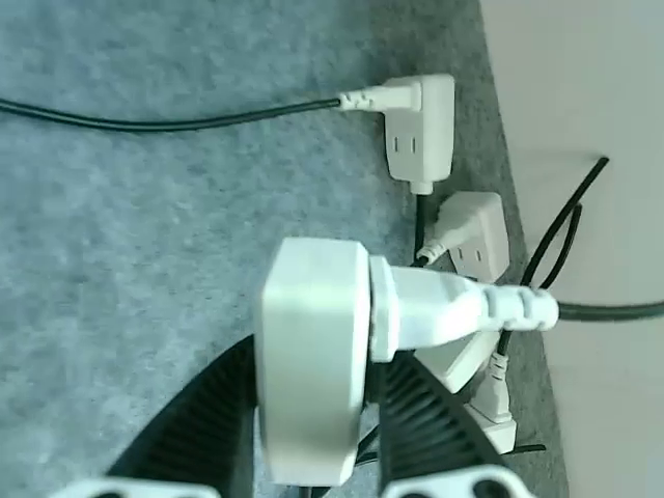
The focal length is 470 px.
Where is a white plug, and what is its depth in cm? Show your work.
Pixel: (416, 104)
Edge pixels: (396, 78), (396, 178)
Apparent span = 178 - 78 = 100 px
Physical span ≈ 4.6 cm
Distance from the camera = focal length · physical span / apparent span = 470 · 4.6 / 100 = 21.6 cm
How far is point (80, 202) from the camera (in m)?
0.156
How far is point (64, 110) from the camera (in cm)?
15.0
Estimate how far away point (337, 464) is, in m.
0.112
